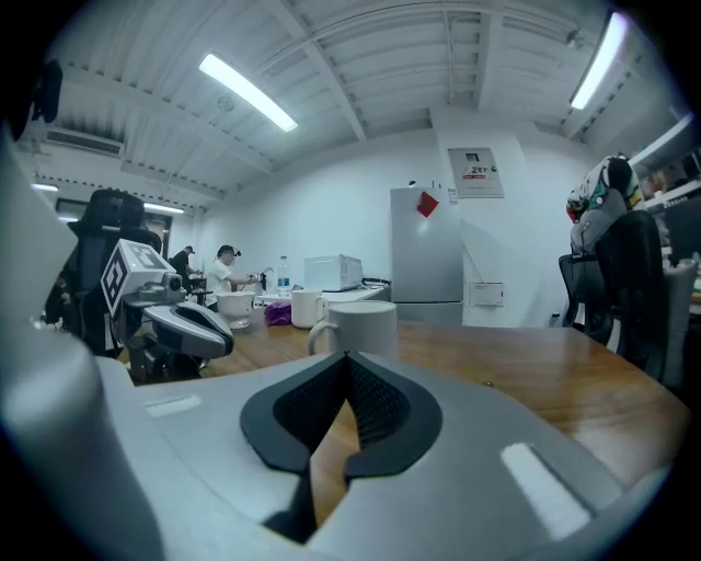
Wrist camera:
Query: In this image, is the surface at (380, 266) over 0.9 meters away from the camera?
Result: yes
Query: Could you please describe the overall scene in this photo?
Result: A gripper with dark, textured fingers is over a wooden table that holds pale mugs, a white bowl and something purple, with another robotic gripper to the left. Behind the table are a fridge, a white microwave-like box and office chairs. A couple of people are in the background of the white-walled room.
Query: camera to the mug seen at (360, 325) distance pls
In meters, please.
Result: 0.16
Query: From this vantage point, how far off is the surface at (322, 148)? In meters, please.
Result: 2.13
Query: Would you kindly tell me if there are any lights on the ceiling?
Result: Yes, there are bright tube-shaped lights on the ceiling.
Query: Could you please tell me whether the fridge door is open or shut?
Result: It is shut.
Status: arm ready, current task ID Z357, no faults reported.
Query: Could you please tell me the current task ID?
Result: Z357
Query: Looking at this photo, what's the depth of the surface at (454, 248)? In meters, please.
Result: 1.04
